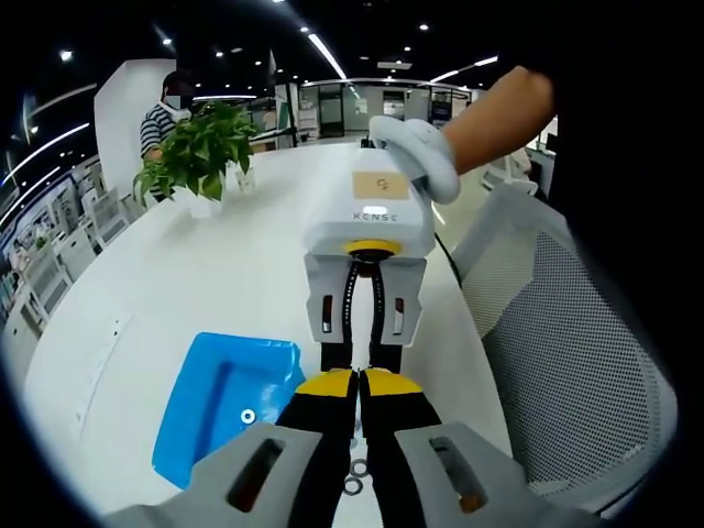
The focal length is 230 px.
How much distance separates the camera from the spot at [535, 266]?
24.3 centimetres
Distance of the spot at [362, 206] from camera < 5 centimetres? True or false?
false
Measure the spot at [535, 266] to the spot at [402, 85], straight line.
669.2 centimetres
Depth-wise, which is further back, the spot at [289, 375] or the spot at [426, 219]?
the spot at [289, 375]
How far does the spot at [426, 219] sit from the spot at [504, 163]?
206.2 centimetres
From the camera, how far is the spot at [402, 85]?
477.3 centimetres
